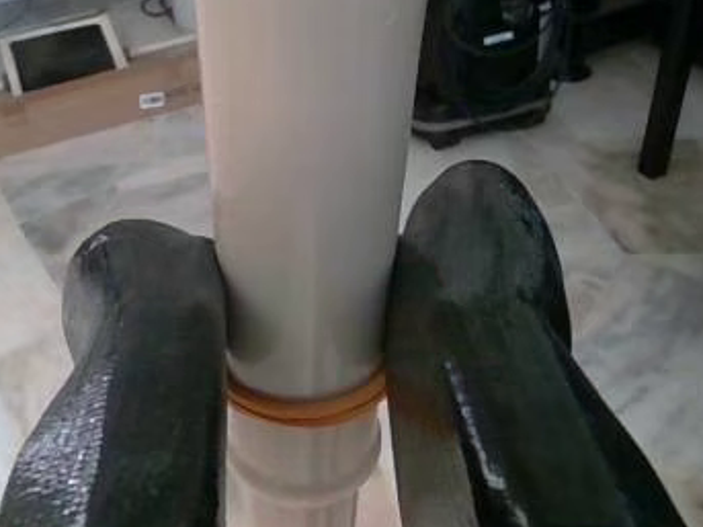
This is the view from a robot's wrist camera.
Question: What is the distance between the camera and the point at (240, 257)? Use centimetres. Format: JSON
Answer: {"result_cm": 9.0}

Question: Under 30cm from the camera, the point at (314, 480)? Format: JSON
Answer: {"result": true}

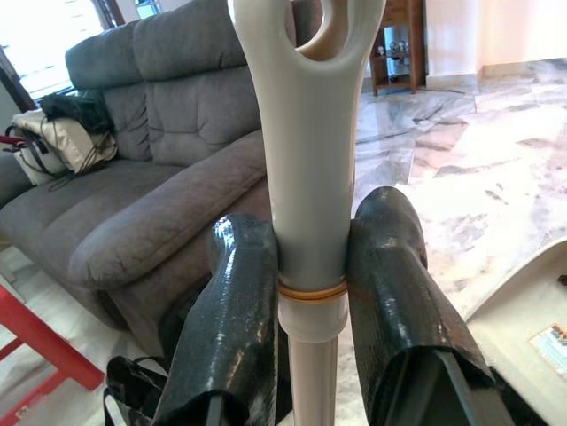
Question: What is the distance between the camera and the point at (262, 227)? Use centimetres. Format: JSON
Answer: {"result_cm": 9.4}

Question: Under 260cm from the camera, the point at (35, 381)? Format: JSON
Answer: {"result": true}

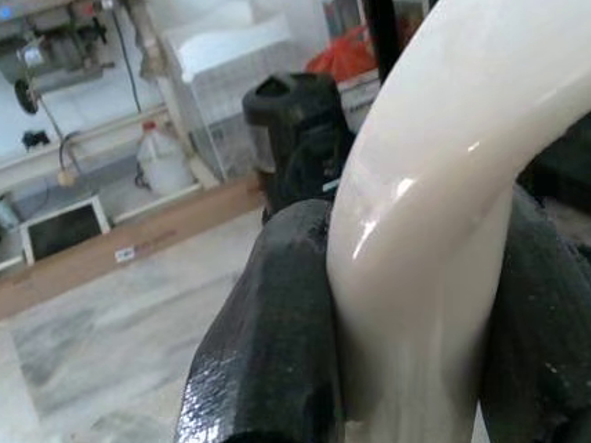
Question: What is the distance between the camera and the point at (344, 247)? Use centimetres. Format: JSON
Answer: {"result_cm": 6.5}

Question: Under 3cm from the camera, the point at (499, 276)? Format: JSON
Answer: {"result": false}

